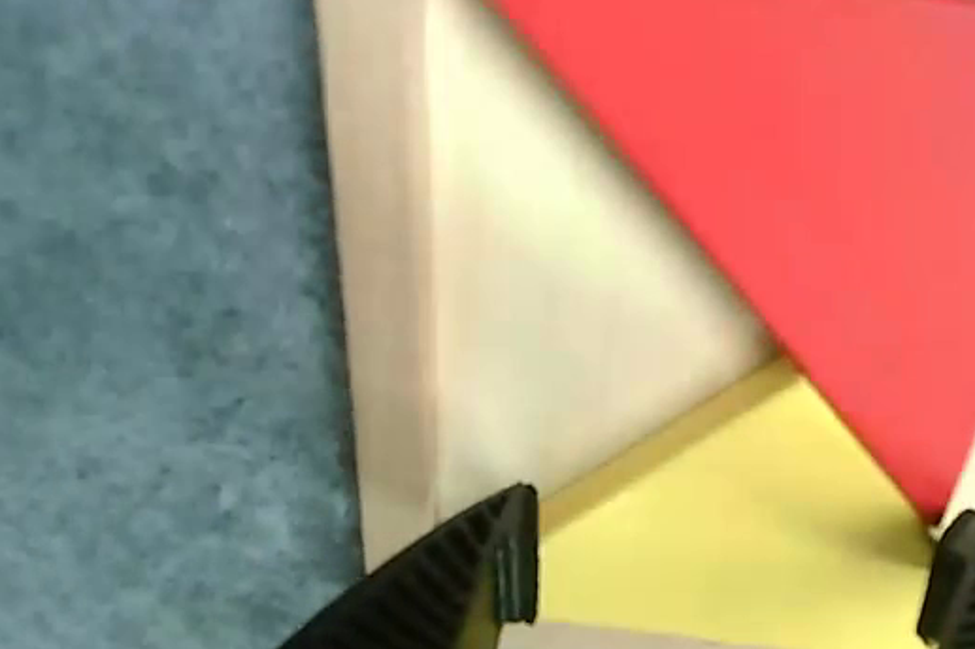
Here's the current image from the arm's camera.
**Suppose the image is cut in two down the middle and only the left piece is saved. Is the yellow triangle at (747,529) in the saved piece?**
No

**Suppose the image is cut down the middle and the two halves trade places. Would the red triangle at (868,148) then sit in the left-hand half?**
Yes

